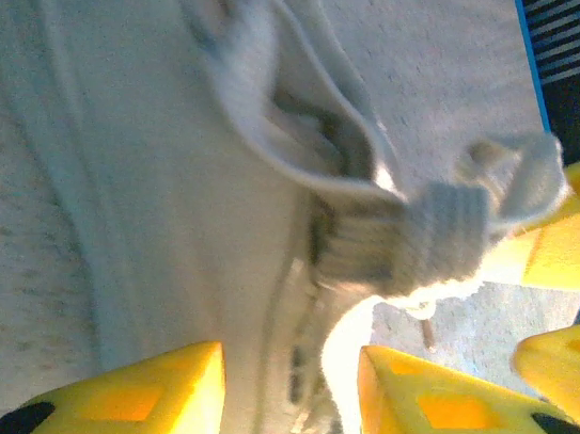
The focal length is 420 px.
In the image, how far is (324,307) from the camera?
0.327ft

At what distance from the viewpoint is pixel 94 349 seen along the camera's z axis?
13.1 centimetres

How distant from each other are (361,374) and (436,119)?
289mm

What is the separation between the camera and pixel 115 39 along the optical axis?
9.1 cm

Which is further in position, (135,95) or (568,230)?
(568,230)

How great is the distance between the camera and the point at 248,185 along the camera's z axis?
9.3cm

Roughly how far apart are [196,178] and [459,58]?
373 mm

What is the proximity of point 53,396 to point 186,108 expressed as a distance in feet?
0.197

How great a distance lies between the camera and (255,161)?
0.091m

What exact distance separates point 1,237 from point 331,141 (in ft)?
0.321

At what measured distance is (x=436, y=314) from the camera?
289mm

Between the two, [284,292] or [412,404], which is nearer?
[412,404]

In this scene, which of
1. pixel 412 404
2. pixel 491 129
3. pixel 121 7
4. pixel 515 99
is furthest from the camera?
pixel 515 99

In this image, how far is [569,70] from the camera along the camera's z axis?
0.609 m

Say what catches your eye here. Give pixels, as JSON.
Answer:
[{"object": "bright lace strand", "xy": [348, 370]}]

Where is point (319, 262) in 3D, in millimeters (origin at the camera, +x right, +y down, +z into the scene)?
(7, 10, 95)

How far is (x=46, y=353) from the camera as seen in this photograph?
0.122 metres

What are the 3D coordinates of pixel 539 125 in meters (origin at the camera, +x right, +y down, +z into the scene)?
(0.340, -0.125, 0.563)
